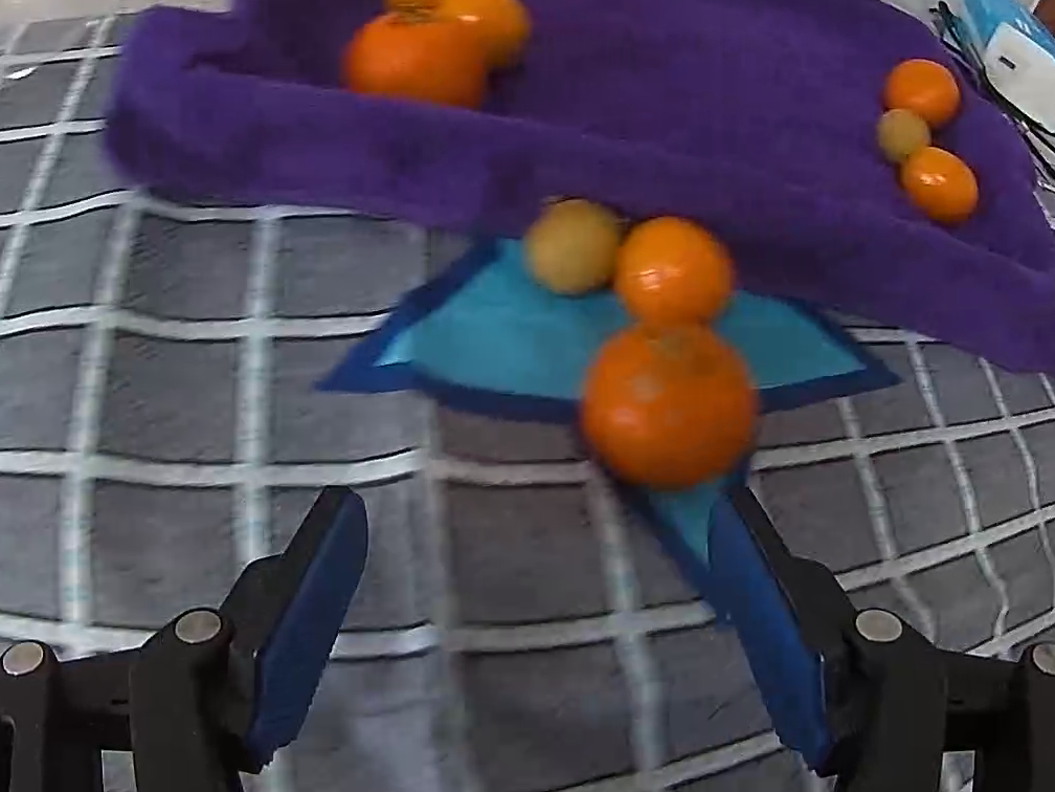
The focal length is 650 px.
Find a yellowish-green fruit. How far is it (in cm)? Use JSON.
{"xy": [573, 247], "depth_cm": 16.7}
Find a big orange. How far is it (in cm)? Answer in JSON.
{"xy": [670, 408], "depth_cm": 13.7}
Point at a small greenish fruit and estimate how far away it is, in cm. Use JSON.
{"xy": [905, 132], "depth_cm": 24.4}
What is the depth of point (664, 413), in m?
0.137
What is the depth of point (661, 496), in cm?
15.4
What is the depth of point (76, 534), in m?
0.112
